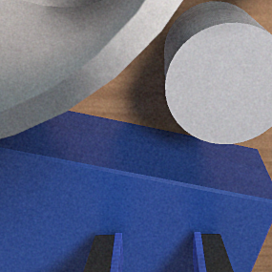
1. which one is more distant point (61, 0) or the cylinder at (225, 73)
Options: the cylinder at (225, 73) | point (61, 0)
point (61, 0)
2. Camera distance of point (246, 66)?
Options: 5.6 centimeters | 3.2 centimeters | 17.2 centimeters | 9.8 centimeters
9.8 centimeters
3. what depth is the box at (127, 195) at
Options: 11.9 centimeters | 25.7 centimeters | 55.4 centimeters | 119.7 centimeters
11.9 centimeters
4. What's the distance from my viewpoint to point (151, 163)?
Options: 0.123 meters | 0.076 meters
0.123 meters
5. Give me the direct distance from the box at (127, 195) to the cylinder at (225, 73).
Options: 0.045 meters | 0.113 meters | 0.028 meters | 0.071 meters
0.045 meters
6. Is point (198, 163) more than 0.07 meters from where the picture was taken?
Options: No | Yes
Yes
